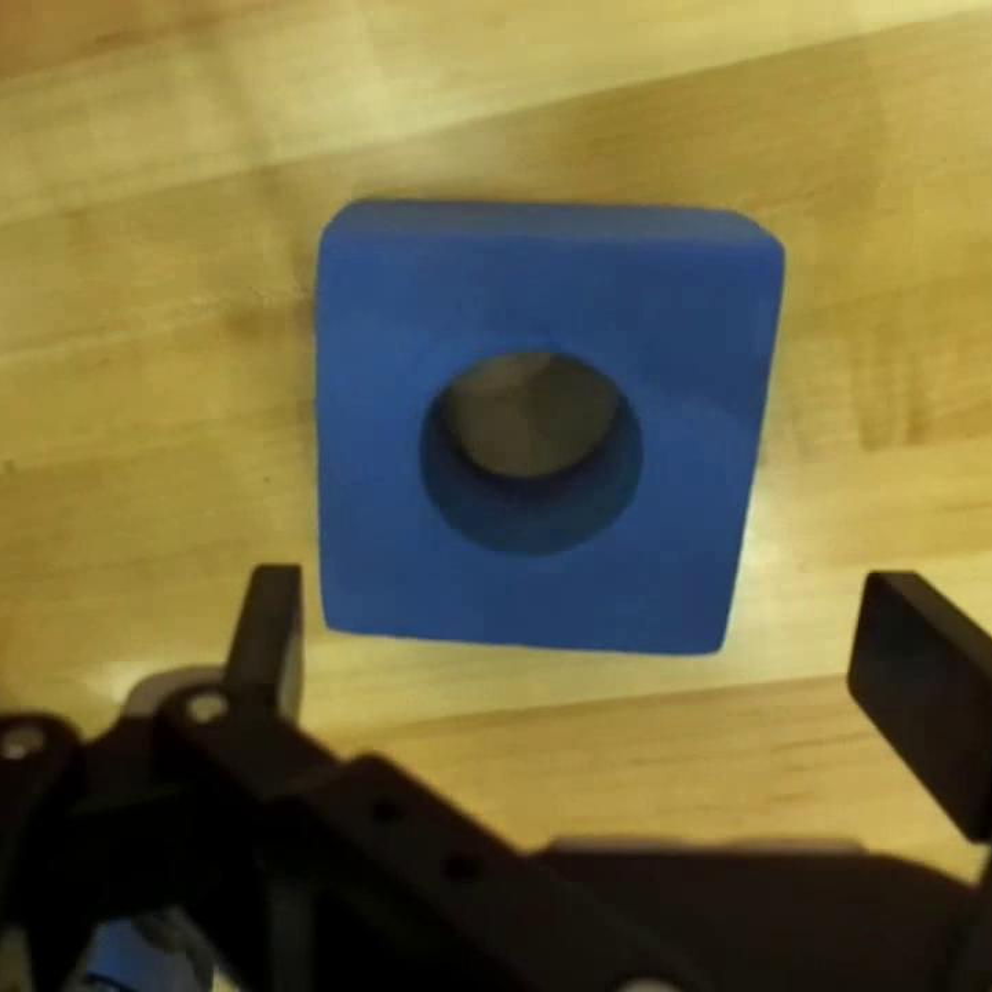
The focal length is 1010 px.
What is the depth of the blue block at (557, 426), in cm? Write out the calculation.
Physical size ≈ 7.6 cm
Edge pixels: (317, 415), (760, 436)
Apparent size = √((760 - 317)² + (436 - 415)²) = 443 px
Depth = focal length · physical size / apparent size = 1010 · 7.6 / 443 = 17.3 cm
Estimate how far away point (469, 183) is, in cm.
19.4
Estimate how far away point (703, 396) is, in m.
0.170
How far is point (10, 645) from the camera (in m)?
0.248
